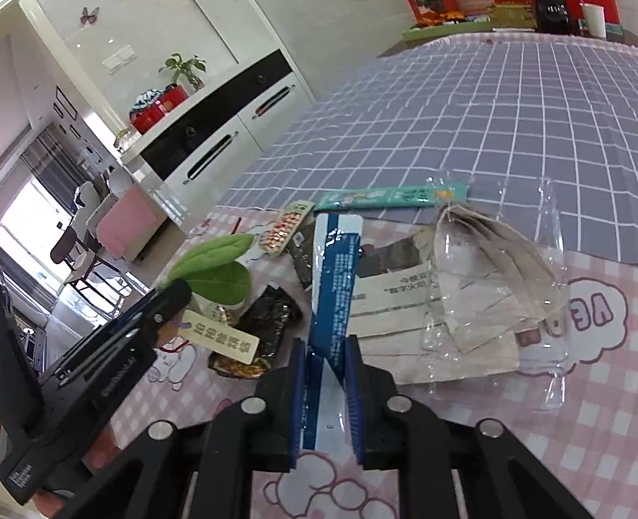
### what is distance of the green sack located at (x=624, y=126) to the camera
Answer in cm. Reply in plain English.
This photo doesn't show any green sack.

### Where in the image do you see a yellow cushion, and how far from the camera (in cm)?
I can't spot any yellow cushion.

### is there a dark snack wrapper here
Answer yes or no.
Yes.

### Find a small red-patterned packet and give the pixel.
(x=287, y=232)

